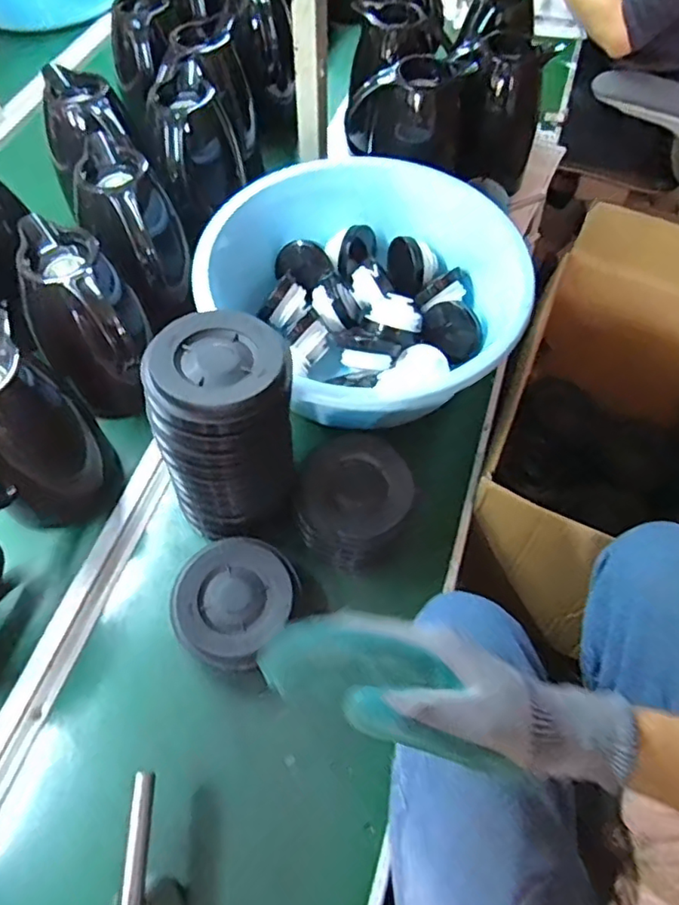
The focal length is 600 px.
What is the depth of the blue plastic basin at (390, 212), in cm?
73.5
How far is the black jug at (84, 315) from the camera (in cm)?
66.8
